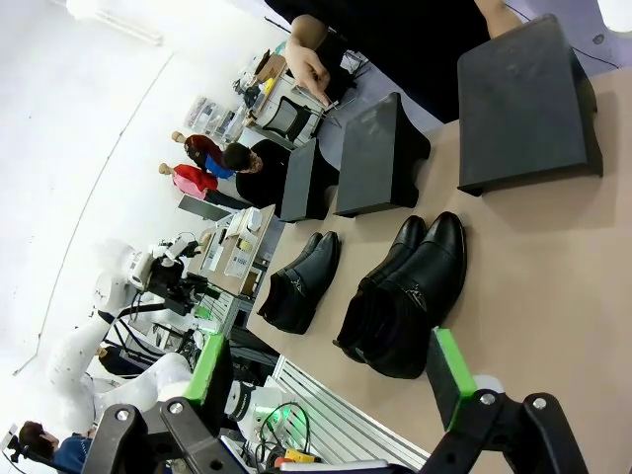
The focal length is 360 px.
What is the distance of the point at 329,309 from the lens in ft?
2.654

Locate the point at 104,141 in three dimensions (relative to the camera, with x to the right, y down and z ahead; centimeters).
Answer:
(-321.9, -155.0, 460.5)

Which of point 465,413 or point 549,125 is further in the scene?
point 549,125

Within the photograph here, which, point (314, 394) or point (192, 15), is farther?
point (192, 15)

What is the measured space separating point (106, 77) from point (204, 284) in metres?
5.571

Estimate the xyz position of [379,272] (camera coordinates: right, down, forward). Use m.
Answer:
(0.102, 0.045, 0.573)

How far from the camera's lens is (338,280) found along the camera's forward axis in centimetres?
83.5

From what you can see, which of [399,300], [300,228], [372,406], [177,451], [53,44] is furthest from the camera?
[53,44]

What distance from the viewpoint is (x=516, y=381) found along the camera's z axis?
0.358 meters

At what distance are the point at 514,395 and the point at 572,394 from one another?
0.075 m

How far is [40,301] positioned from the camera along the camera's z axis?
3870 millimetres

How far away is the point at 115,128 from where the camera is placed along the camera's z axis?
15.477 ft

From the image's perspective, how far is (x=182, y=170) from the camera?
5.081 meters

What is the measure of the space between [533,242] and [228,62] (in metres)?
6.115

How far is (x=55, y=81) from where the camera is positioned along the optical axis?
161.04 inches

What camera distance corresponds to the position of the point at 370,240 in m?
0.785

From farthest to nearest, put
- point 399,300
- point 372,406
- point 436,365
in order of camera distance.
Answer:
point 372,406, point 399,300, point 436,365

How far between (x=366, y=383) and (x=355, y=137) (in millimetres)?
545

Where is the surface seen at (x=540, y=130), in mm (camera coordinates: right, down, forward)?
(287, -145, 381)

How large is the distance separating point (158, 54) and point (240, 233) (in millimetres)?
4801

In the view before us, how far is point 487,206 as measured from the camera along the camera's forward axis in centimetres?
52.0

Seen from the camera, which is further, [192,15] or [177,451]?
[192,15]

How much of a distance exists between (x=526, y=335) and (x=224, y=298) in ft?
6.987
